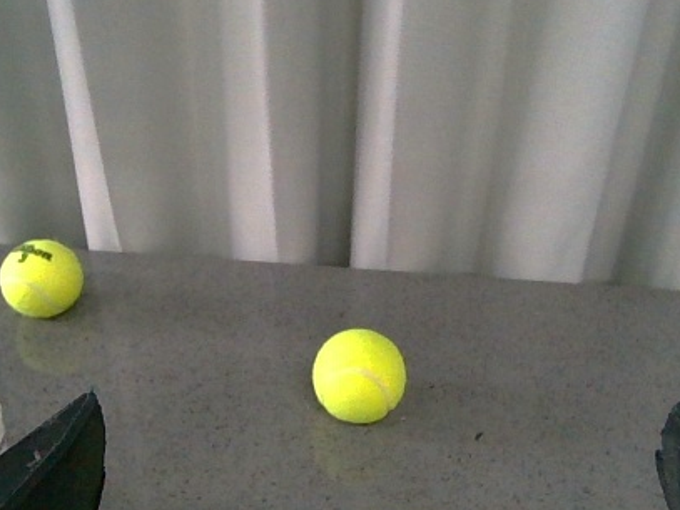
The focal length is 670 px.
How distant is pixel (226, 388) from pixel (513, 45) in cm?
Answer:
They're about 39 cm apart.
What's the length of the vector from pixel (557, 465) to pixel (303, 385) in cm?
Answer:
It's about 20 cm.
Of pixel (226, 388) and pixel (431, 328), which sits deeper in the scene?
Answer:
I'd go with pixel (431, 328).
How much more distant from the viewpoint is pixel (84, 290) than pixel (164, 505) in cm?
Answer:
Roughly 22 cm farther from the camera.
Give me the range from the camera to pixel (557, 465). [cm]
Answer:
It's 47 cm away.
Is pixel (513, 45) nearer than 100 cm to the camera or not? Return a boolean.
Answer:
True
